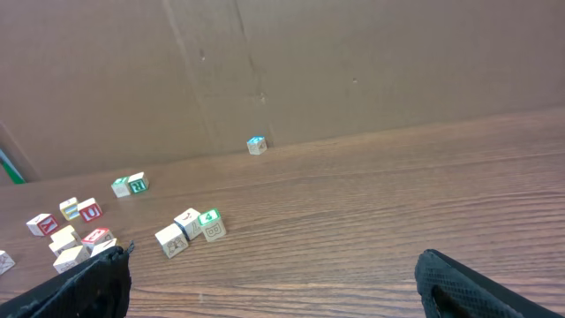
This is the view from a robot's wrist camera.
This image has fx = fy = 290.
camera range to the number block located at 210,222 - 39.5 cm.
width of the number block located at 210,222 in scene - 2.8 cm.
